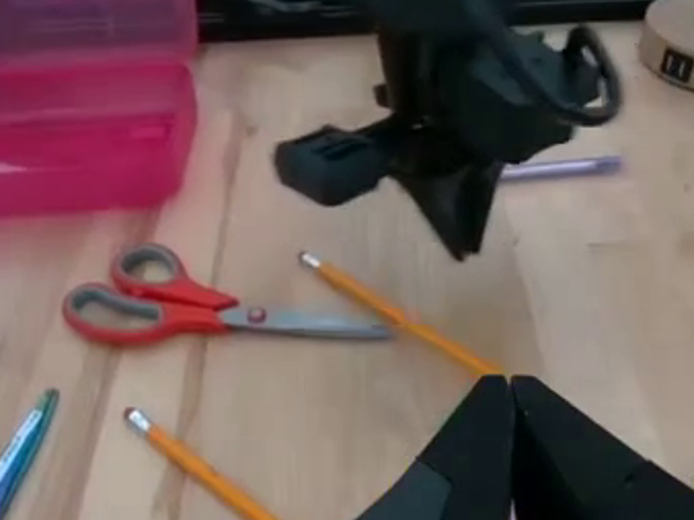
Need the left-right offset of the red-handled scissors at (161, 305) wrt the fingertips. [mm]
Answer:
left 172 millimeters
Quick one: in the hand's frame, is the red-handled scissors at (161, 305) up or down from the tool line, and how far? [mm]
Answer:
down 89 millimeters
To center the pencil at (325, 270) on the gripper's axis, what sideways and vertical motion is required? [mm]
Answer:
left 81 millimeters; down 79 millimeters
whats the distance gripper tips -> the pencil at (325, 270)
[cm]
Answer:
31 centimeters
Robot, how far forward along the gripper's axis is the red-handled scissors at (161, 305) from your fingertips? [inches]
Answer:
10 inches
